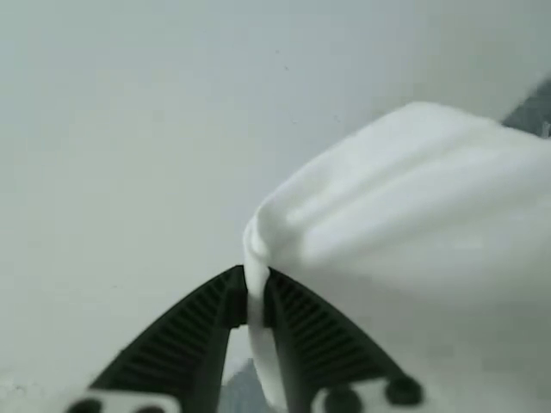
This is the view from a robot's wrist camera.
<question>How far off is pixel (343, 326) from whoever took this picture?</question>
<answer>In this image, the depth of pixel (343, 326) is roughly 9.9 centimetres.</answer>
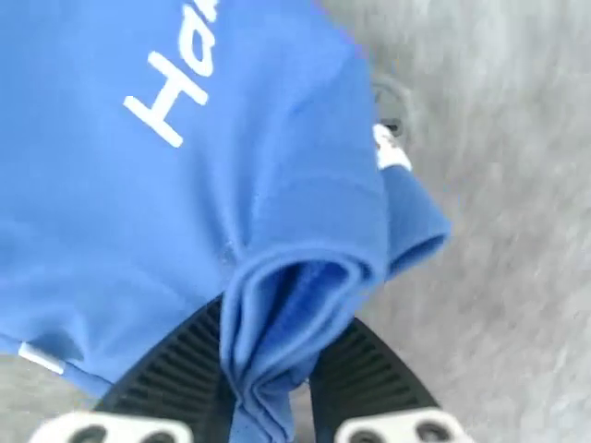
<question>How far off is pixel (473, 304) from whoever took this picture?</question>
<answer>In this image, the depth of pixel (473, 304) is roughly 18.9 centimetres.</answer>
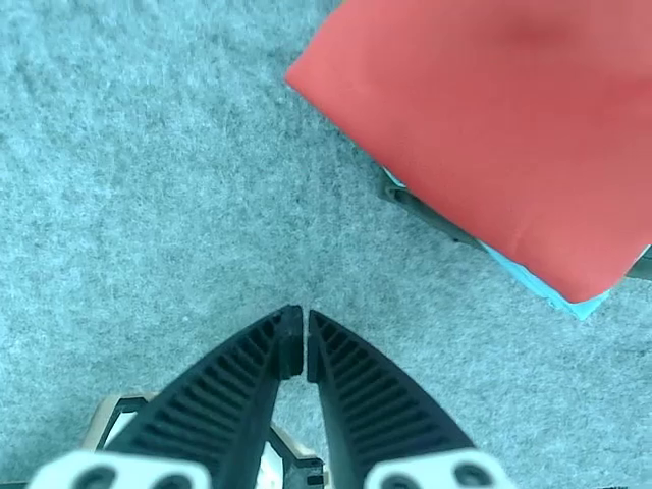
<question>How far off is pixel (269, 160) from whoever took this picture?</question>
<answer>In this image, the depth of pixel (269, 160) is roughly 22.6 centimetres.</answer>
